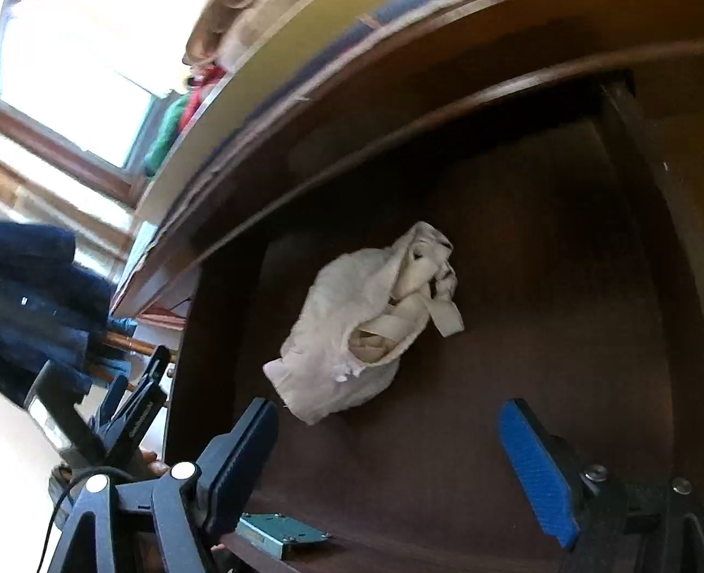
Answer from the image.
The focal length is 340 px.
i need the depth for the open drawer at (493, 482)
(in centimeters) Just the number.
14.8

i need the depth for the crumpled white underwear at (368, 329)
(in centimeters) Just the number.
21.3

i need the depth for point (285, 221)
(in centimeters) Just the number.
42.9

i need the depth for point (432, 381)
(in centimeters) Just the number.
20.1

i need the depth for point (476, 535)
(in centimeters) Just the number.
13.8

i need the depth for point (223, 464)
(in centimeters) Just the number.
7.6

